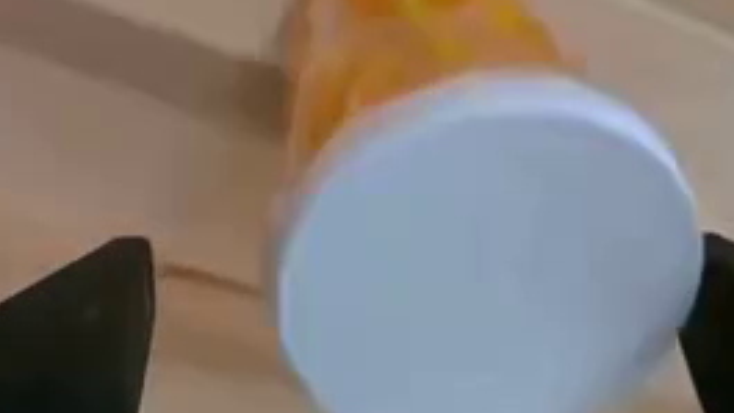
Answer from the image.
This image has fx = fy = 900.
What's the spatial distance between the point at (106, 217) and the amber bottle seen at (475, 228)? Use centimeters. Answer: 9.6 cm
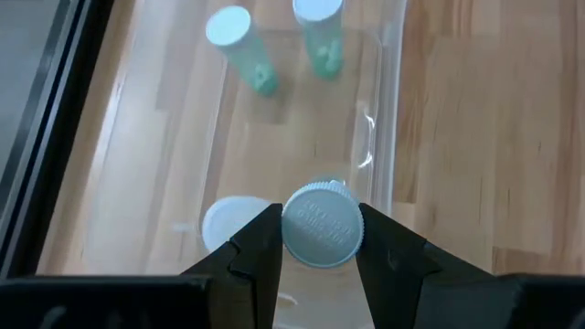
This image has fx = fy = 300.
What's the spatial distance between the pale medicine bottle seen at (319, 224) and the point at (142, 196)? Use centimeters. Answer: 18.5 cm
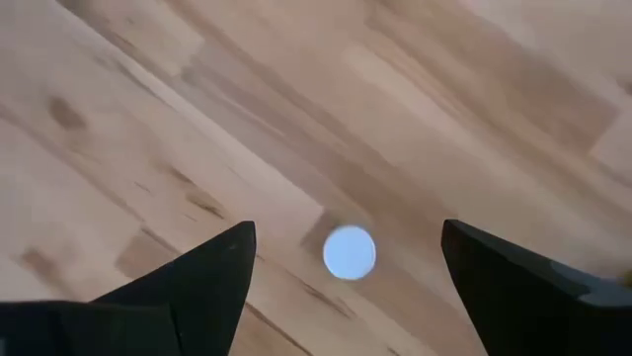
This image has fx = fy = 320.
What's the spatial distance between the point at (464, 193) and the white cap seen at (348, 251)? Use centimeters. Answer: 10.0 cm
